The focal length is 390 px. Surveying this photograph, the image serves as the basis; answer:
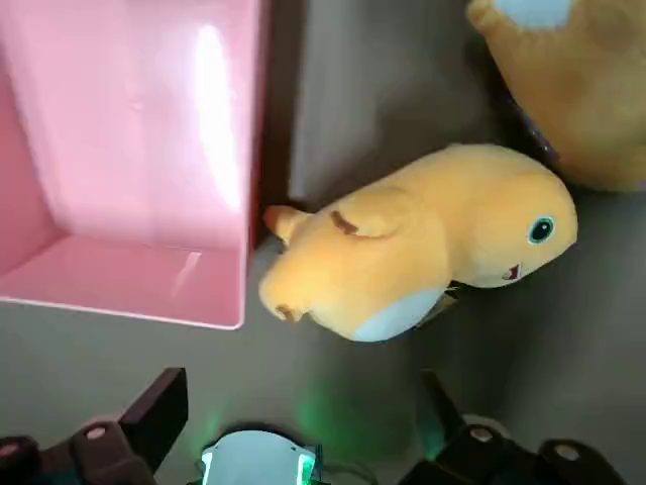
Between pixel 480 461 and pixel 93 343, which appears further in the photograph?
pixel 93 343

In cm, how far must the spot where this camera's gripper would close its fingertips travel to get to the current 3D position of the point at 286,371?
40.2

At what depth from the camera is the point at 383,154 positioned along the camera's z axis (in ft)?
1.198

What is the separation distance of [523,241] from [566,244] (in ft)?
0.145

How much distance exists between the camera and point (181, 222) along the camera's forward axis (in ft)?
1.354

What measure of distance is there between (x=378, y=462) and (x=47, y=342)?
53.8 centimetres

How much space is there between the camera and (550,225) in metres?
0.277

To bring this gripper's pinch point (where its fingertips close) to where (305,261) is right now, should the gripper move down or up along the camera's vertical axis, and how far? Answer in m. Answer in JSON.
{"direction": "up", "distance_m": 0.041}

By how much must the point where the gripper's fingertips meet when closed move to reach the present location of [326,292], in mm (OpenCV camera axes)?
(10, -18, 137)

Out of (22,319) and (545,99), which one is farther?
(22,319)

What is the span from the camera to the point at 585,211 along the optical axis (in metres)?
0.390

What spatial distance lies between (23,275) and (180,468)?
492 mm

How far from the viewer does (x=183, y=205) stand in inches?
15.80

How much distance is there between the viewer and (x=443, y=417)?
106 mm

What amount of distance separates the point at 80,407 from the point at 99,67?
0.518 metres

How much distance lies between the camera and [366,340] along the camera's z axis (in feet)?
1.078

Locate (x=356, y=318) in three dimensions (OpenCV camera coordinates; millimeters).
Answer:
(25, 55, 305)

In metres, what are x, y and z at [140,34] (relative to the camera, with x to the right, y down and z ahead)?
(-0.150, -0.174, 0.316)

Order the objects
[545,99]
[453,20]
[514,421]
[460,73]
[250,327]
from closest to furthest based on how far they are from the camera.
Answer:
[545,99], [453,20], [460,73], [250,327], [514,421]

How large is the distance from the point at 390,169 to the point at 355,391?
1.097 ft

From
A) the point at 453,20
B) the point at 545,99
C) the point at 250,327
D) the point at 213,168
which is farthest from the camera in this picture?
the point at 250,327

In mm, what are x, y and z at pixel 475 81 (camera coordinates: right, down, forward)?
(127, -141, 328)

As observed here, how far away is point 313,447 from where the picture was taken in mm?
641

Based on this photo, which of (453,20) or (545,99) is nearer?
(545,99)

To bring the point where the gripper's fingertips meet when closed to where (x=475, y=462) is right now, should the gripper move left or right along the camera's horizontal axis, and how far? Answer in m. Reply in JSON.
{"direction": "right", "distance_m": 0.042}

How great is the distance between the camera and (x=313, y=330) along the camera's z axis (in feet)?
1.617

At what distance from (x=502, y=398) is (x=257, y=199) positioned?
445mm
